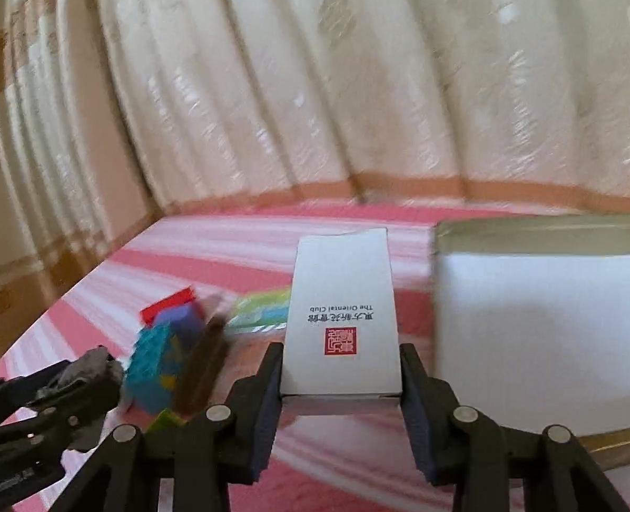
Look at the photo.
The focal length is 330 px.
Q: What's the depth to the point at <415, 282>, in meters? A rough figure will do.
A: Roughly 0.28 m from the viewpoint.
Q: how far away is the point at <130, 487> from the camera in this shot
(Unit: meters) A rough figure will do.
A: About 0.05 m from the camera.
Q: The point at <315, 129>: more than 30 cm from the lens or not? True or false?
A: True.
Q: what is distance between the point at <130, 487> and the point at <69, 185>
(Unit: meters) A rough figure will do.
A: Around 1.02 m.
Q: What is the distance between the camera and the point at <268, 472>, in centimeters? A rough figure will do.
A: Maybe 16 cm.
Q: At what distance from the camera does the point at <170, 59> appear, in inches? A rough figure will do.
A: It's roughly 17 in from the lens.
